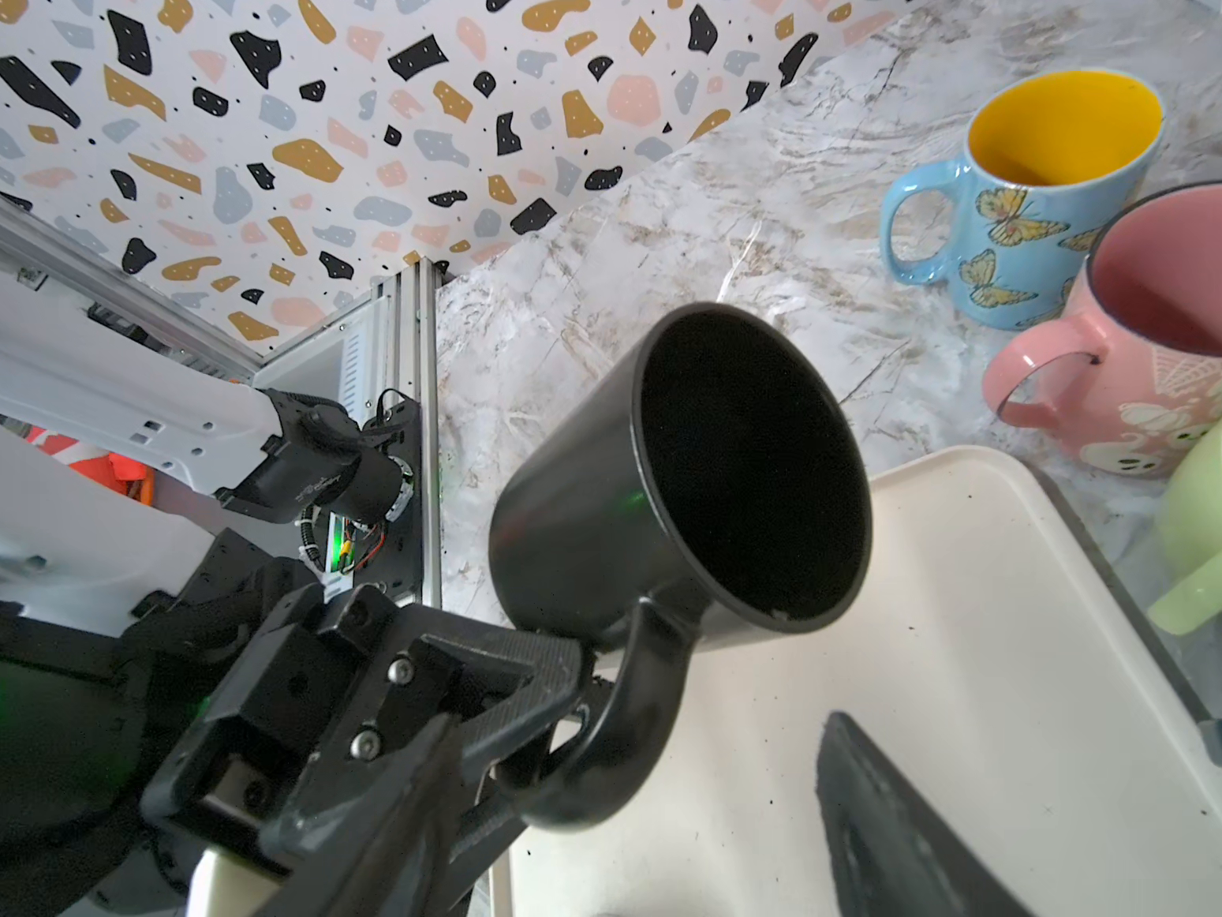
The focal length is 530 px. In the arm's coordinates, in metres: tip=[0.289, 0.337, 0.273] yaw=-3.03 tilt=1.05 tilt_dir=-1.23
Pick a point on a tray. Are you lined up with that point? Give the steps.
Tray: at (1001, 626)
Where the gripper would land, going straight down: (680, 747)
Gap right in the image ≈ 0.115 m
Gap up in the image ≈ 0.059 m
Image right, in the arm's axes = (cos(yaw), sin(yaw)) = (cos(-3.03), sin(-3.03)) = (-0.994, -0.111)
Image up, in the arm's axes = (-sin(yaw), cos(yaw)) = (0.111, -0.994)
Move = gap right × image right + gap up × image up = 0.115 × (-0.994, -0.111) + 0.059 × (0.111, -0.994) = (-0.108, -0.071) m
New position = tip + move = (0.289, 0.337) + (-0.108, -0.071) = (0.181, 0.266) m
Distance to move = √((-0.108)² + (-0.071)²) = 0.129 m
Lined up (within 0.02 m)? 0.129 ≥ 0.02, so no
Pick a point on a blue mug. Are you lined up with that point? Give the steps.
Blue mug: at (984, 241)
Where the gripper would land, going straight down: (680, 747)
Gap right in the image ≈ 0.152 m
Gap up in the image ≈ 0.244 m
Image right, in the arm's axes = (cos(yaw), sin(yaw)) = (cos(-3.03), sin(-3.03)) = (-0.994, -0.111)
Image up, in the arm's axes = (-sin(yaw), cos(yaw)) = (0.111, -0.994)
Move = gap right × image right + gap up × image up = 0.152 × (-0.994, -0.111) + 0.244 × (0.111, -0.994) = (-0.124, -0.259) m
New position = tip + move = (0.289, 0.337) + (-0.124, -0.259) = (0.165, 0.078) m
Distance to move = √((-0.124)² + (-0.259)²) = 0.287 m
Lined up (within 0.02 m)? 0.287 ≥ 0.02, so no
